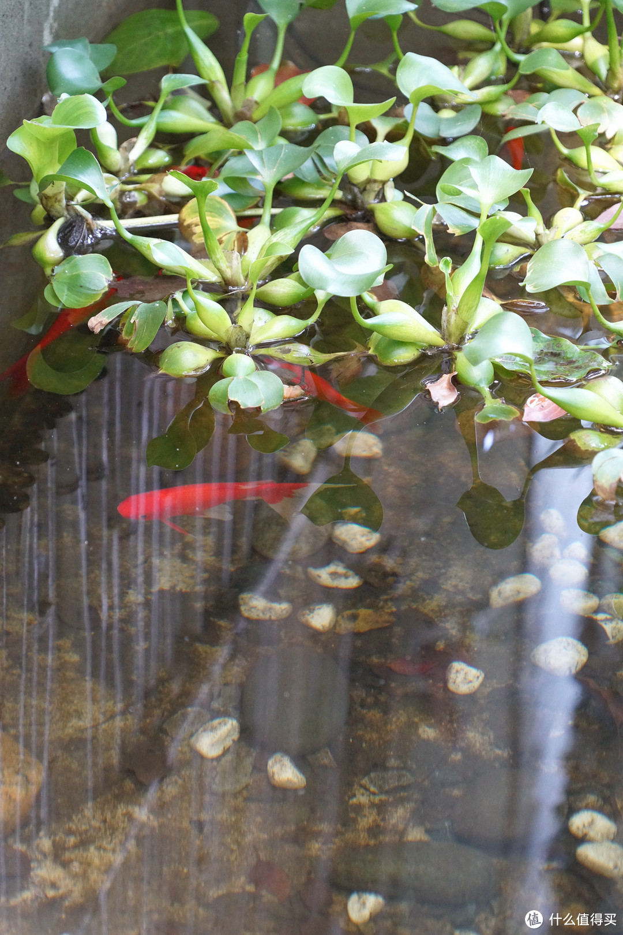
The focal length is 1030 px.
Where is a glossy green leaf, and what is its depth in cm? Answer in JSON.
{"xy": [556, 359], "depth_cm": 83.0}
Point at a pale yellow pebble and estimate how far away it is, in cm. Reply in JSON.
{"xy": [560, 655], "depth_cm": 67.5}
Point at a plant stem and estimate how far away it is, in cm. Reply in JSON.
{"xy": [212, 241], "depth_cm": 83.1}
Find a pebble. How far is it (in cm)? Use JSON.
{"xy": [417, 871], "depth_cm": 60.2}
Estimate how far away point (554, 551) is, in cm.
72.5
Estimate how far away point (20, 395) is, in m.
0.816
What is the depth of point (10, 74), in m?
0.993
